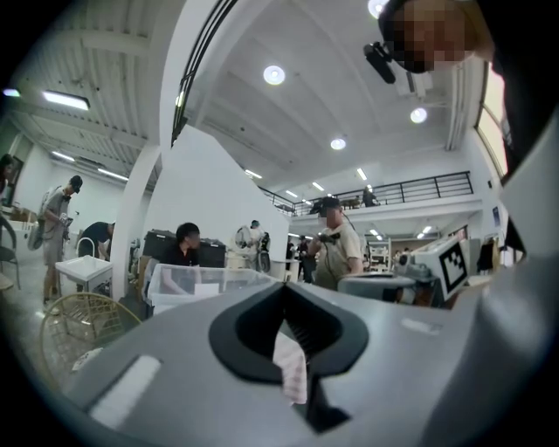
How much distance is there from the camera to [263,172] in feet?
25.10

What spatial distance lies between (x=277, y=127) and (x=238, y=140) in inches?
80.36

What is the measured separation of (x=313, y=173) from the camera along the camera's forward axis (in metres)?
6.75

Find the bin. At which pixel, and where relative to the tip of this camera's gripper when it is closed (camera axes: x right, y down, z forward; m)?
(196, 282), offset (-0.505, 0.328, 0.549)

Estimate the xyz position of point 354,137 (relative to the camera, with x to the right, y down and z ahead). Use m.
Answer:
(3.036, -3.355, 4.559)

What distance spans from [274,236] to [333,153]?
4648mm

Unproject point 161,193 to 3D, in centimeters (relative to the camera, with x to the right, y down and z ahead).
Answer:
(-242.8, -50.4, 210.9)

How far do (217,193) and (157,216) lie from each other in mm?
1414

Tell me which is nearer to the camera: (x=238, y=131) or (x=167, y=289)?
(x=167, y=289)

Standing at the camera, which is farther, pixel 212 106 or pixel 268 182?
pixel 268 182

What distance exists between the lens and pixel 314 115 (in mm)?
4224

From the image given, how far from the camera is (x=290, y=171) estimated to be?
720.2 centimetres

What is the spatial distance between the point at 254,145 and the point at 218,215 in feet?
14.93

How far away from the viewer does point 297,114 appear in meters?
4.32

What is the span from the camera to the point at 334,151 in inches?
214.14

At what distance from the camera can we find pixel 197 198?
265.6 cm

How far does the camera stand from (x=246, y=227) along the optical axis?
3426 millimetres

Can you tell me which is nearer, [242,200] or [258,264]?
[258,264]
